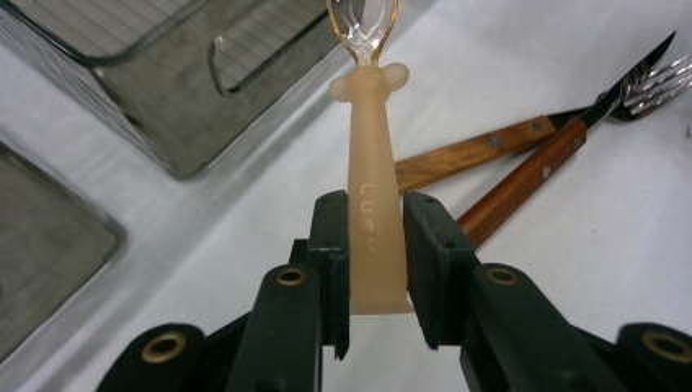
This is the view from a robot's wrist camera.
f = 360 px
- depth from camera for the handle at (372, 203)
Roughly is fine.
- roughly 0.09 metres
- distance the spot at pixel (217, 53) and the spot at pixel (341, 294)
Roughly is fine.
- roughly 0.10 metres
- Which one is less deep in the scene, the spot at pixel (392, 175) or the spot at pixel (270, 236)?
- the spot at pixel (392, 175)
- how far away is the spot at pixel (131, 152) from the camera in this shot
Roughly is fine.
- roughly 0.17 metres
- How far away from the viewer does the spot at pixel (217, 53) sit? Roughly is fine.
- roughly 0.13 metres
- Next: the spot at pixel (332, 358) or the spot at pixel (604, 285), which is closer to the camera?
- the spot at pixel (332, 358)
